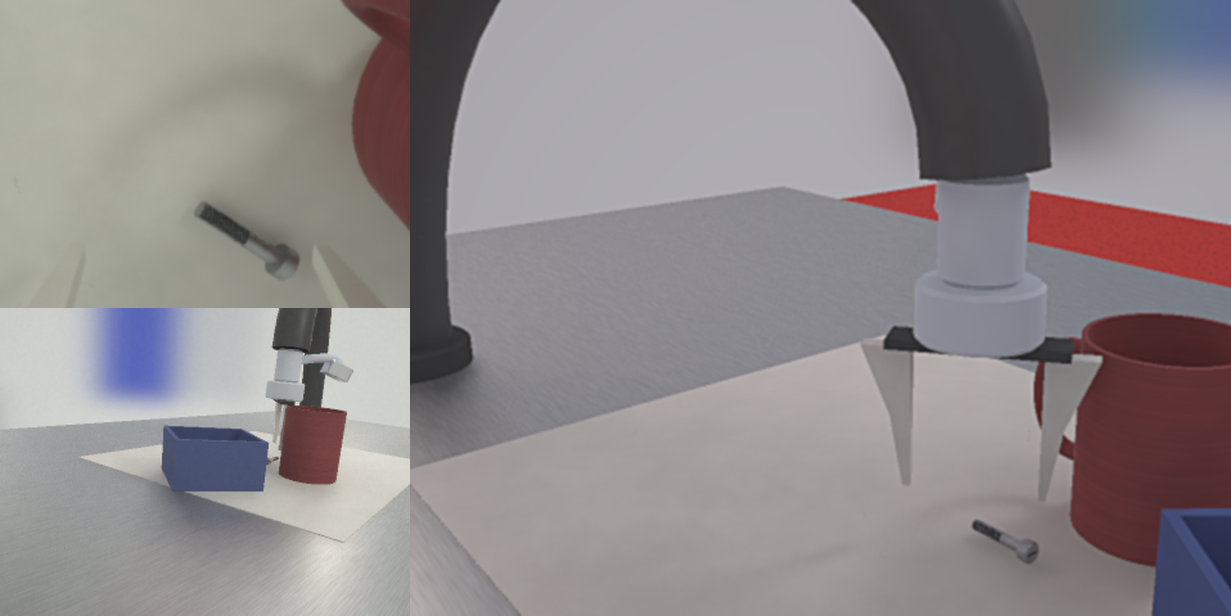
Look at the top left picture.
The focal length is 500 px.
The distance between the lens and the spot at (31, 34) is 14.3 cm.
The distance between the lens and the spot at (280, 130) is 16.1 cm.
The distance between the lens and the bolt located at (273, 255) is 16.9 cm.
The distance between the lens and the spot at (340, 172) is 16.8 cm.
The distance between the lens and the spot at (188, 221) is 17.1 cm.
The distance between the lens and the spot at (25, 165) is 15.9 cm.
